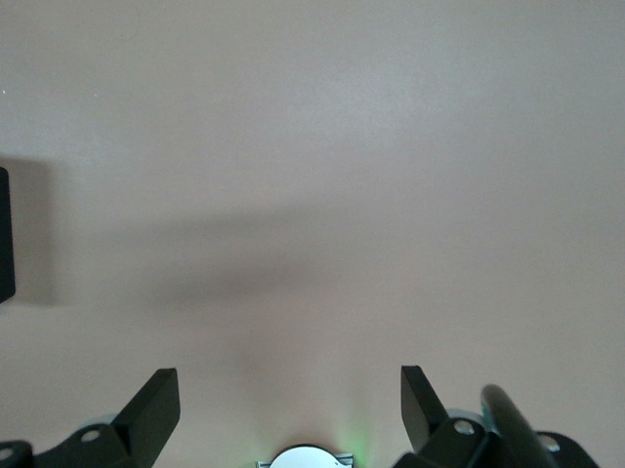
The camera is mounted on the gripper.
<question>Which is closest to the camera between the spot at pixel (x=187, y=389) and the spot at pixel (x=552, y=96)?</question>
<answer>The spot at pixel (x=552, y=96)</answer>
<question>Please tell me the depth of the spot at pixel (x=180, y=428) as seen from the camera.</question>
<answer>Roughly 70.8 centimetres</answer>
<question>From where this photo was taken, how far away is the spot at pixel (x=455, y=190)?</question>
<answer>Roughly 60.8 centimetres</answer>
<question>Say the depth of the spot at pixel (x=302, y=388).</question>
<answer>Roughly 68.9 centimetres</answer>
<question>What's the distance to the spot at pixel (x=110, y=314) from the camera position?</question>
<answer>Roughly 66.0 centimetres</answer>
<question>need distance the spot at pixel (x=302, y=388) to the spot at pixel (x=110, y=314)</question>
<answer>Roughly 36.5 centimetres</answer>
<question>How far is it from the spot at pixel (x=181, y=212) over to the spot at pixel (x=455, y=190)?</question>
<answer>Roughly 44.8 centimetres</answer>
